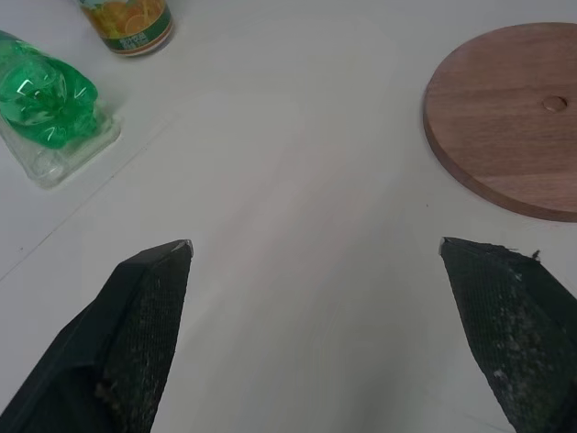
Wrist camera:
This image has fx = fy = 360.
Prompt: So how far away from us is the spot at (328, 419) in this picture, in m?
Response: 0.147 m.

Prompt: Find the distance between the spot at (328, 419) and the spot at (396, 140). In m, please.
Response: 0.162 m.

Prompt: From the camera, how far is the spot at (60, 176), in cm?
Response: 27.3 cm.

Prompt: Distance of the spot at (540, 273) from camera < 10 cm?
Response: Yes.

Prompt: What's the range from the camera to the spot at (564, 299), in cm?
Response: 6.4 cm.

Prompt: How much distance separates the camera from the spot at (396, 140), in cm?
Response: 22.7 cm.

